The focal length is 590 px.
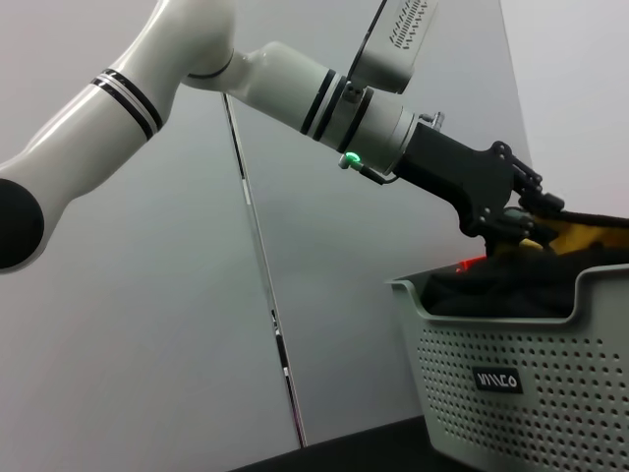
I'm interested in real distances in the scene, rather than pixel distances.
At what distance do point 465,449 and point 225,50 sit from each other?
427 millimetres

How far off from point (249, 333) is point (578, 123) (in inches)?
19.06

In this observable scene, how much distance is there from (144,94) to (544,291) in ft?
1.093

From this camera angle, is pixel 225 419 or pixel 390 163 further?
pixel 225 419

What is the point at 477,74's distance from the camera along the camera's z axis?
803 millimetres

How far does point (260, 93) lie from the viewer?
0.463 m

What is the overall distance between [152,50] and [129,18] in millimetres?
333

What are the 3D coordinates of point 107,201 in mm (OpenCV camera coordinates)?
(-246, -42, 690)

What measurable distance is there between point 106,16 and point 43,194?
0.399 m

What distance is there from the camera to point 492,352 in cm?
52.1

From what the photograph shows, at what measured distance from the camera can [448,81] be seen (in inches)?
31.19

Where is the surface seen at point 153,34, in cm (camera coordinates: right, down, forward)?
(-11.7, -14.1, 41.7)

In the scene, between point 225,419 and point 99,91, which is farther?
point 225,419

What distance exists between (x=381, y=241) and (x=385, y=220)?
27 millimetres

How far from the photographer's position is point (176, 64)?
42.5cm

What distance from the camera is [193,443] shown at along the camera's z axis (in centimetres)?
70.2

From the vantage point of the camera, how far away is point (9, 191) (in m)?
0.371

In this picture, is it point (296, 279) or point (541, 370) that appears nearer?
point (541, 370)

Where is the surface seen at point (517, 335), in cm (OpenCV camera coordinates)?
(16.1, 8.1, 49.1)

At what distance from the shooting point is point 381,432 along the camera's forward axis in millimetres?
736

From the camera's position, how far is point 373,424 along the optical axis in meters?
0.754
